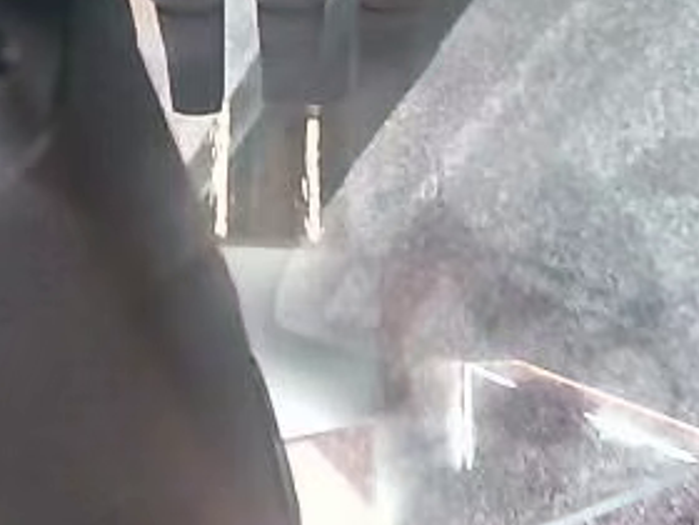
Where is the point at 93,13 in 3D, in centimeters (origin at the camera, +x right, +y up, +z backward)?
(-2.4, 2.3, -6.6)

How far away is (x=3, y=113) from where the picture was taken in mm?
61

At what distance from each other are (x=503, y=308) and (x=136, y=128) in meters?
0.737

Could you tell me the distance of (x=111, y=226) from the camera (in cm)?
7.3

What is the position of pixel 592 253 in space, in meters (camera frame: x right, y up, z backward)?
(0.215, 0.012, -0.743)

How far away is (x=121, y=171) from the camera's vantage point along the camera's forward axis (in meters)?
0.072

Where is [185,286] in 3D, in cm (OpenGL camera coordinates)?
(-1.9, -0.3, -8.6)

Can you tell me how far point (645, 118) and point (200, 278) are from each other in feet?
2.260

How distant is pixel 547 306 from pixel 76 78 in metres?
0.734

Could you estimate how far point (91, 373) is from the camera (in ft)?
0.266

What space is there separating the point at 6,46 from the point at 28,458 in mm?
48

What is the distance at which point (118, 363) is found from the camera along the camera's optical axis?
82mm

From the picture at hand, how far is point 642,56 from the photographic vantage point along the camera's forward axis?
27.55 inches

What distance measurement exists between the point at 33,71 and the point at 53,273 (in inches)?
0.81

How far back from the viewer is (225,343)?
96mm

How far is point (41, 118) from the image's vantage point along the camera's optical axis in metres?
0.063

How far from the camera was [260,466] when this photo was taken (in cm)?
10.7
